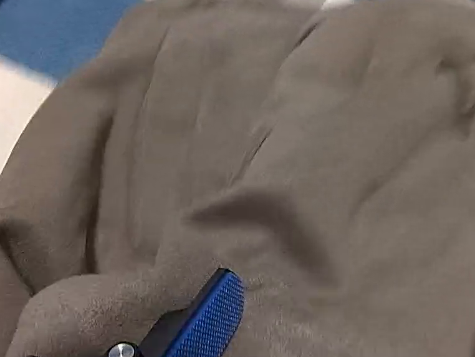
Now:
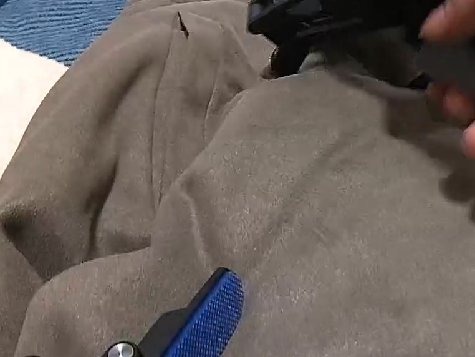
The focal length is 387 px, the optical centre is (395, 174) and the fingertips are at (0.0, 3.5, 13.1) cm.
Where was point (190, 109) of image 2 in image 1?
[176, 130]
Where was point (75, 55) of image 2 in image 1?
[62, 72]
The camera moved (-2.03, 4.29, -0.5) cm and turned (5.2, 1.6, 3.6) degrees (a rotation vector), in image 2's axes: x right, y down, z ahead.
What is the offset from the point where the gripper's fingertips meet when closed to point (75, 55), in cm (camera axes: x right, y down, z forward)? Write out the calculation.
Same point in image 1: (62, 72)
Lens distortion: too large to triangulate
Estimated depth ≈ 18.6 cm
Right of the camera ≈ -21.9 cm
Down from the camera ≈ -8.0 cm
Offset = (right, down, depth) - fingertips = (-21.9, -8.0, 18.6) - (0.0, 3.5, 13.1) = (-21.9, -11.5, 5.5) cm
Would the fingertips close on that exact spot? no
